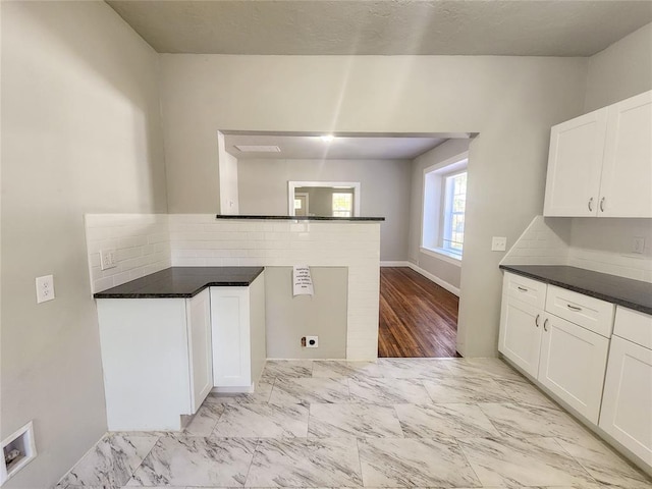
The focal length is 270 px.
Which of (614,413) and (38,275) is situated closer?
(38,275)

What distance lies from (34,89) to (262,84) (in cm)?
139

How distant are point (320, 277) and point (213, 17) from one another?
1.99m

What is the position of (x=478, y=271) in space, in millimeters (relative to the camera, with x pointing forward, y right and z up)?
(2404, 1358, -241)

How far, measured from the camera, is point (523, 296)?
2129 millimetres

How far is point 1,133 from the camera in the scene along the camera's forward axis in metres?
1.07

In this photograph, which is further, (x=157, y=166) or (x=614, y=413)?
(x=157, y=166)

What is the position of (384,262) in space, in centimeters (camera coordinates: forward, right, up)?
(656, 143, -43)

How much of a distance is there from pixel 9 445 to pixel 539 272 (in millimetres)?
3200

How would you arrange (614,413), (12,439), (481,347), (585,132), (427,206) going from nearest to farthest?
(12,439)
(614,413)
(585,132)
(481,347)
(427,206)

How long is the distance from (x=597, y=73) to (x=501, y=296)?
1.93 metres

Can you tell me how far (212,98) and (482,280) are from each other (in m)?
2.77

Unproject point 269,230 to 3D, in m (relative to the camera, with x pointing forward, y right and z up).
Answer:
(2.31, -0.49, 0.12)

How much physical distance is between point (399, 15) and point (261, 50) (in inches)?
40.8

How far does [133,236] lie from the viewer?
1.86 meters

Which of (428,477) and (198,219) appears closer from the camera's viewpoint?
(428,477)

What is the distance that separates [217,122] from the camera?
7.22ft

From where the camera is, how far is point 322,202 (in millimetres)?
9086

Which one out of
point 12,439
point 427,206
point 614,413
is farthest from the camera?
point 427,206

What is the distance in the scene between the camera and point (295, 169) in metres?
5.98

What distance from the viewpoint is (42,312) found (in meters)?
1.24

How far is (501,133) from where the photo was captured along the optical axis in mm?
2264

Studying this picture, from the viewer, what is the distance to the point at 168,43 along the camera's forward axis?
6.54ft
